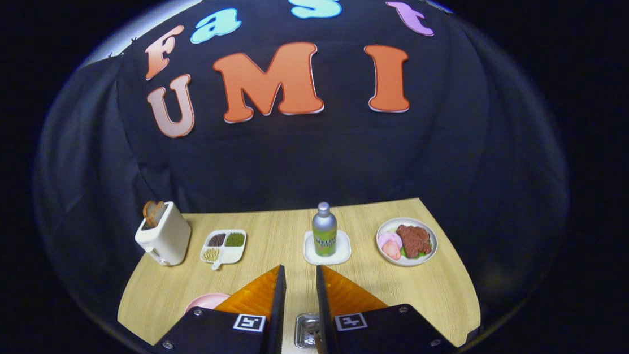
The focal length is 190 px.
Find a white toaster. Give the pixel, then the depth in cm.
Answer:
(163, 234), 39.3 cm

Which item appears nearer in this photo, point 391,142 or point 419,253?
point 419,253

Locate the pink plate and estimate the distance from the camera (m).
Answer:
(204, 301), 0.300 m

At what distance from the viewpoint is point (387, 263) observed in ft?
1.378

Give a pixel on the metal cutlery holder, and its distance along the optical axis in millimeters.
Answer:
(306, 327), 249 millimeters

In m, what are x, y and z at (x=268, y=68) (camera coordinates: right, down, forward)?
(-0.142, -0.418, 0.499)

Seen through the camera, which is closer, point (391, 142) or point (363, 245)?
point (363, 245)

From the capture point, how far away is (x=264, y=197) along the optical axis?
0.803m

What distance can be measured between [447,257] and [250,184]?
2.648 feet

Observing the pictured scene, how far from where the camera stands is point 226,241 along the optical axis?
1.758 feet

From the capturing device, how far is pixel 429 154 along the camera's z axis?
2.147 ft

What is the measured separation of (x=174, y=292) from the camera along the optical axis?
0.321 meters

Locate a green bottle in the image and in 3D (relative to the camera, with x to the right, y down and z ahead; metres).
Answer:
(324, 232), at (0.025, 0.146, 0.411)

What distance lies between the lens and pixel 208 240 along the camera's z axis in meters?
0.539

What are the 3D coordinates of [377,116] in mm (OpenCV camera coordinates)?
(219, -244, 588)

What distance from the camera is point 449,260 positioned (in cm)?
37.9

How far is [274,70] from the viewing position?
0.507 meters

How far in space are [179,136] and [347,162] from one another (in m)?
0.734

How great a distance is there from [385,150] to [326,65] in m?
0.401

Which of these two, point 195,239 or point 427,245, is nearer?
point 427,245

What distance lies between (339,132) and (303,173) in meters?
0.233

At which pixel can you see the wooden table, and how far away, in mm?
(273, 236), 573 mm
